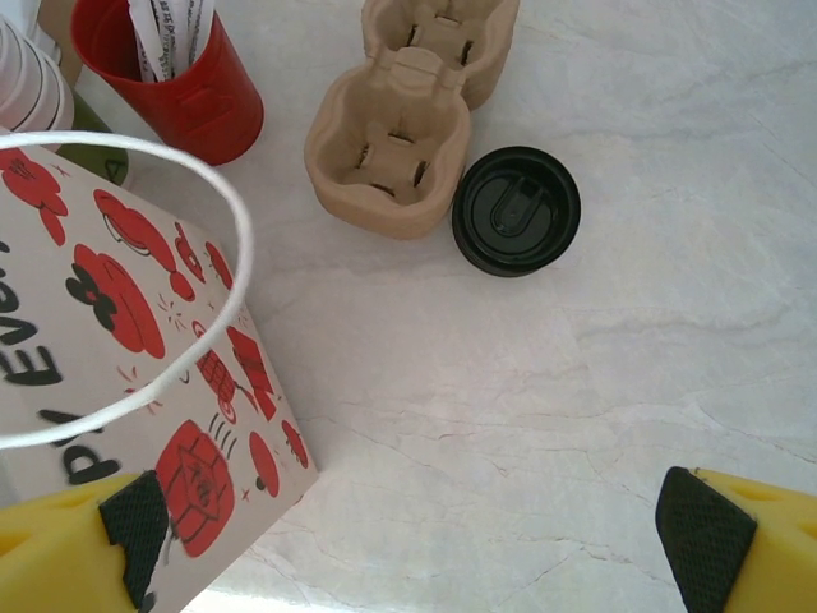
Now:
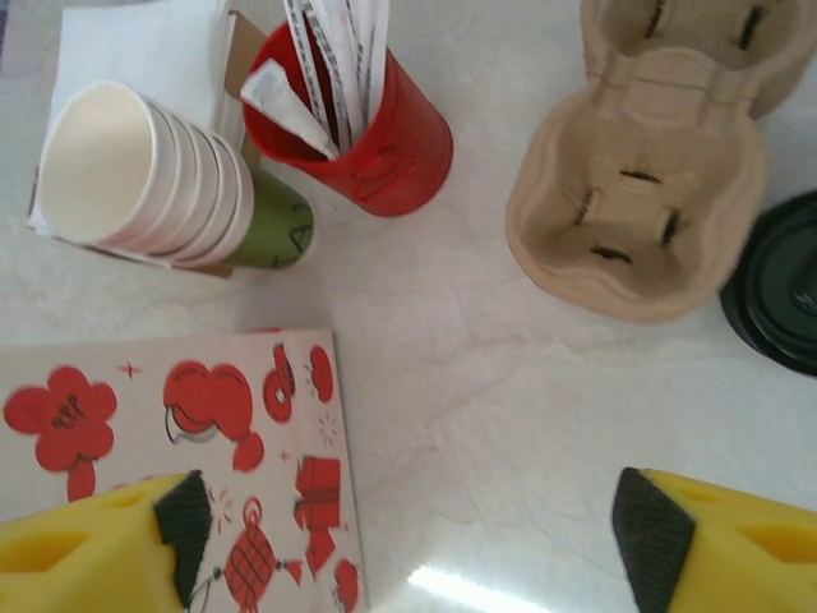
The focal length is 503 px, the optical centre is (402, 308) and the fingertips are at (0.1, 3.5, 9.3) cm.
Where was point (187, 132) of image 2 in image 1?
[13, 32]
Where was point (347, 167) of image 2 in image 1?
[173, 94]
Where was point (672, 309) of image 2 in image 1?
[417, 212]
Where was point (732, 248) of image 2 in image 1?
[451, 175]
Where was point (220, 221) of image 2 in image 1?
[42, 119]
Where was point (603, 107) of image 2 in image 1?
[375, 80]
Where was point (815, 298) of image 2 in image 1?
[506, 226]
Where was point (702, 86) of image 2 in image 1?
[435, 73]
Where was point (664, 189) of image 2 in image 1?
[416, 147]
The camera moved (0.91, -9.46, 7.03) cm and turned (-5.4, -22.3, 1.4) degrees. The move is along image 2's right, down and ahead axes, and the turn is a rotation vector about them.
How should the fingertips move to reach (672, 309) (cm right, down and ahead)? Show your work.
Same point in image 1: (417, 212)
Lens distortion: small
With the camera's turn undone = (417, 212) rotated by (5.4, 22.3, -1.4) degrees = (626, 147)
Disparity in y = 147 - 309 = -162 px
Pixels from centre = 147 - 308 = -161 px
Depth = (focal length * move down - pixels from centre * move ahead) / disparity = (503 * (-9.46) - (-161) * 7.03) / (-162) = (-4758.38 - (-1131.83)) / (-162) = -3626.55 / (-162) = 22.4 cm
Right of the camera = (x - centre x) * depth / focal length = (672 - 402) * 22.4 / 503 = 12.0 cm
Down from the camera = (y - centre y) * depth / focal length = (309 - 308) * 22.4 / 503 = 0.0 cm
From the fingertips = (right, down, depth) - fingertips = (12.0, 0.0, 22.4) - (0.1, 3.5, 9.3) = (11.9, -3.5, 13.1) cm
Between the fingers? no
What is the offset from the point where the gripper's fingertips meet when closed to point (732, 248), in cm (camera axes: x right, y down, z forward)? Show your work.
Same point in image 1: (451, 175)
Lens distortion: small
With the camera's turn undone = (451, 175) rotated by (5.4, 22.3, -1.4) degrees = (669, 98)
Disparity in y = 98 - 248 = -150 px
Pixels from centre = 98 - 308 = -210 px
Depth = (focal length * move down - pixels from centre * move ahead) / disparity = (503 * (-9.46) - (-210) * 7.03) / (-150) = (-4758.38 - (-1476.3)) / (-150) = -3282.08 / (-150) = 21.9 cm
Right of the camera = (x - centre x) * depth / focal length = (732 - 402) * 21.9 / 503 = 14.4 cm
Down from the camera = (y - centre y) * depth / focal length = (248 - 308) * 21.9 / 503 = -2.6 cm
From the fingertips = (right, down, depth) - fingertips = (14.4, -2.6, 21.9) - (0.1, 3.5, 9.3) = (14.3, -6.1, 12.6) cm
Between the fingers? no
